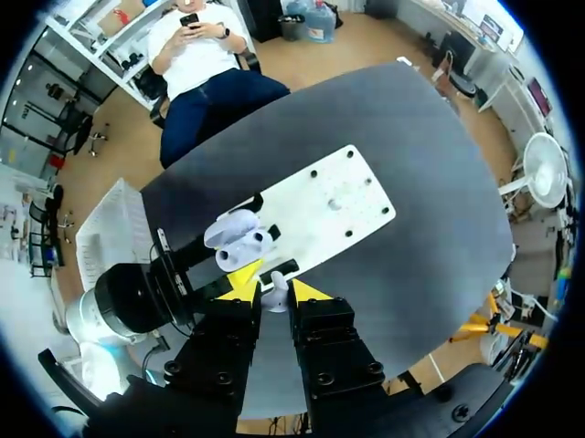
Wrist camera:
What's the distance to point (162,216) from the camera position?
About 15.1 in.
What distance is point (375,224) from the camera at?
About 12.2 in.
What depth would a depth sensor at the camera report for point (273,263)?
About 12.8 in.
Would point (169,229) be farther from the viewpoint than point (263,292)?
Yes.
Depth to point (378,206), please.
About 12.3 in.
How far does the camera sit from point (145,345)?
About 13.2 in.
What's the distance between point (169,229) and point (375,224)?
About 16.3 in.
